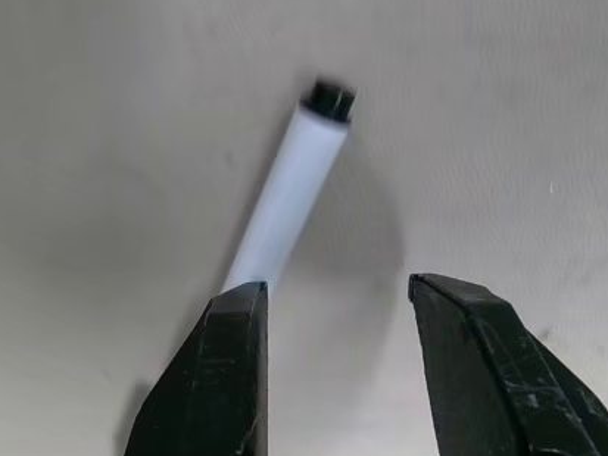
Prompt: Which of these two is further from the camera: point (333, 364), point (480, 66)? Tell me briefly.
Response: Of point (333, 364) and point (480, 66), the one sitting further away is point (333, 364).

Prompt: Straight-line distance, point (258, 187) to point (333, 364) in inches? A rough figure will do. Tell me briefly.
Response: The real-world distance between point (258, 187) and point (333, 364) is approximately 2 inches.

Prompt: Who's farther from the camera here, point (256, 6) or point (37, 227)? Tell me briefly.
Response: Of point (256, 6) and point (37, 227), the one sitting further away is point (37, 227).

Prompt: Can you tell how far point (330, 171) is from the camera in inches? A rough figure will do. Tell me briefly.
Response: Seen from the camera, point (330, 171) lies at a depth of 4 inches.

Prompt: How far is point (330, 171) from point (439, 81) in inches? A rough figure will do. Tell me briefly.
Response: The segment joining point (330, 171) and point (439, 81) has a length of 1 inch.

